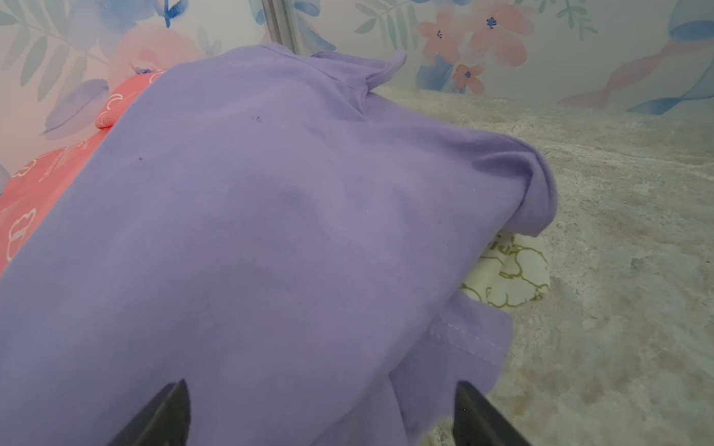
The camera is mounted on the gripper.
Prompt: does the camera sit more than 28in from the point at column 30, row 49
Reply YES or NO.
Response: NO.

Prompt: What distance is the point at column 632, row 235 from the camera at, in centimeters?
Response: 28.5cm.

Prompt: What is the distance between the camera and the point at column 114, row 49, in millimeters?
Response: 368mm.

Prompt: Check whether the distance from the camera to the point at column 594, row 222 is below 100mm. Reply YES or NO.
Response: NO.

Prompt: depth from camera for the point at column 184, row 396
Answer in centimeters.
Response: 8.9cm.

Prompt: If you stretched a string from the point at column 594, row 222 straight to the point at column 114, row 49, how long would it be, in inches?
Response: 20.3in.

